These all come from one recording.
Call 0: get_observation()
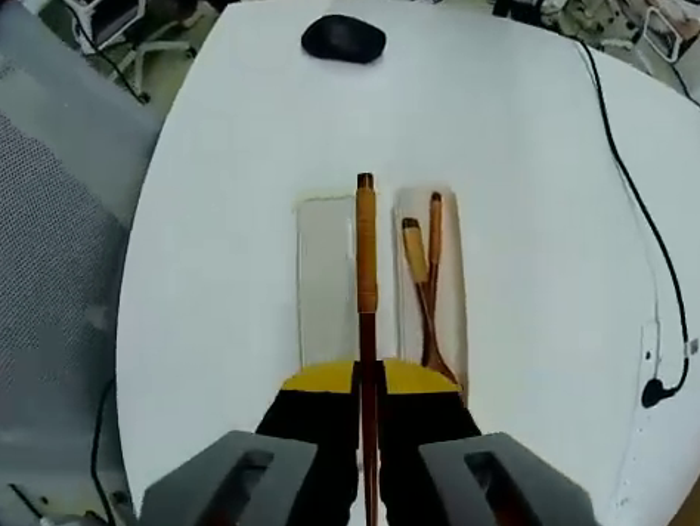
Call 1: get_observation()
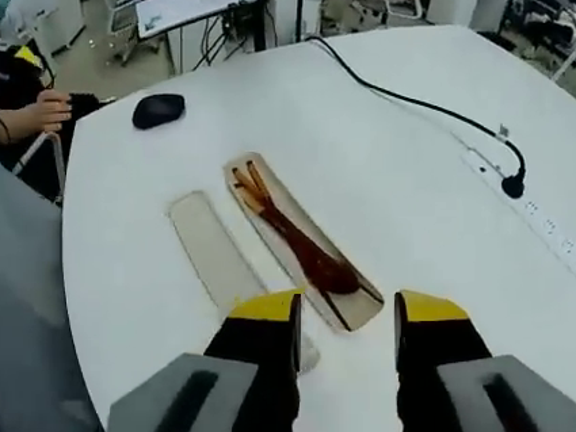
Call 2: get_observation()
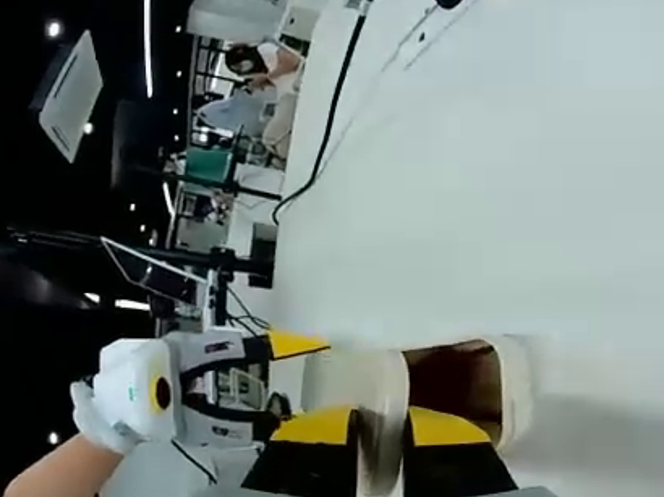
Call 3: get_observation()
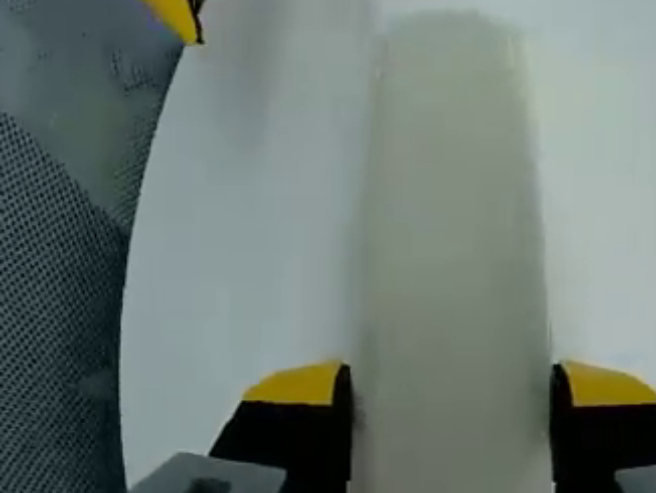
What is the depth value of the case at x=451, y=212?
15.0 cm
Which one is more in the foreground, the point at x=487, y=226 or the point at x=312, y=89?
the point at x=487, y=226
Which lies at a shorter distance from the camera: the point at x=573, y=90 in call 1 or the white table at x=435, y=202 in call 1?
the white table at x=435, y=202 in call 1
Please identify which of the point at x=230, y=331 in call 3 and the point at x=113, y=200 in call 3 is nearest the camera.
the point at x=230, y=331 in call 3
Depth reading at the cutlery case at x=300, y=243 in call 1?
28.9 cm
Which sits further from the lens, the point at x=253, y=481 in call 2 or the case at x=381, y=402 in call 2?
the case at x=381, y=402 in call 2
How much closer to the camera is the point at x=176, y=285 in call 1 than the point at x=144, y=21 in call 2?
307.7 cm
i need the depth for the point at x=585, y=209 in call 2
11.2 cm
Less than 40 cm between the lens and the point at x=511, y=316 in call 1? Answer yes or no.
yes
